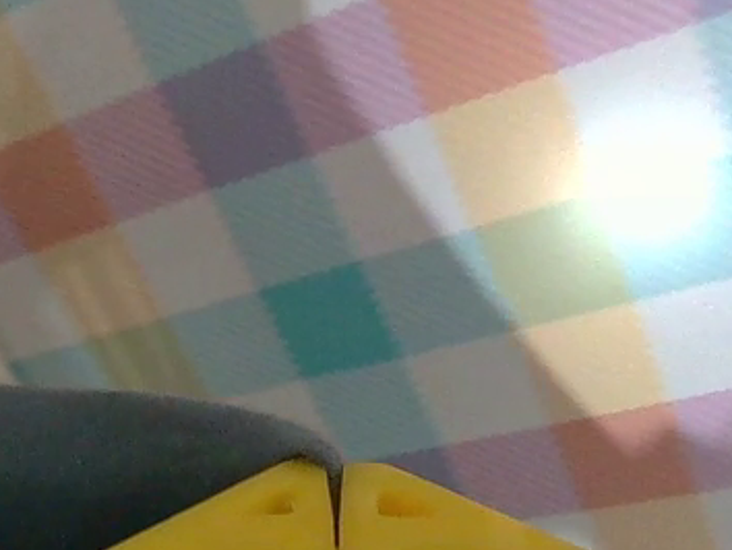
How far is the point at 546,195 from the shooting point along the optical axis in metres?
0.55

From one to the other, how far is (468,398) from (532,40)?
281 millimetres

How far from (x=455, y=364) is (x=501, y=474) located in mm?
108

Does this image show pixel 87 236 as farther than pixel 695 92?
Yes

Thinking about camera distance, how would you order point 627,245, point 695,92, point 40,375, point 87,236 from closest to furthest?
point 695,92 < point 627,245 < point 87,236 < point 40,375

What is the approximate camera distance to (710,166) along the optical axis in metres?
0.52

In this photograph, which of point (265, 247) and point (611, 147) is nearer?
point (611, 147)

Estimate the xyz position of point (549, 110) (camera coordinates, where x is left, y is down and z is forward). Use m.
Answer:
(-0.119, -0.107, 0.525)

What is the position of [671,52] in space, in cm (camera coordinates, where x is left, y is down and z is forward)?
(-18.7, -13.7, 49.4)

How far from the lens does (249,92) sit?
0.56 metres

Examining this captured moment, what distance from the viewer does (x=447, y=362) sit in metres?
0.63

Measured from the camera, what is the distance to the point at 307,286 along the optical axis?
623 millimetres

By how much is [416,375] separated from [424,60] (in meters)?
0.25

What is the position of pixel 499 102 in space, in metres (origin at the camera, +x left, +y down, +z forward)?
(-0.087, -0.113, 0.528)

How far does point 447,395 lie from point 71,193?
0.33 m

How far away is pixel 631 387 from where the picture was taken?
61.3cm

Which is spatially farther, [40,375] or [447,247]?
[40,375]

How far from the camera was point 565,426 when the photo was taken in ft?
2.10

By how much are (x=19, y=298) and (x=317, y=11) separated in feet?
1.19

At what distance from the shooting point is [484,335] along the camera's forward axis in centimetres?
61.5

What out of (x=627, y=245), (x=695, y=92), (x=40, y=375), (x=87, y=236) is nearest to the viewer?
(x=695, y=92)

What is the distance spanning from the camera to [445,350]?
24.73 inches

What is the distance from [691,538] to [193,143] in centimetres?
49.5
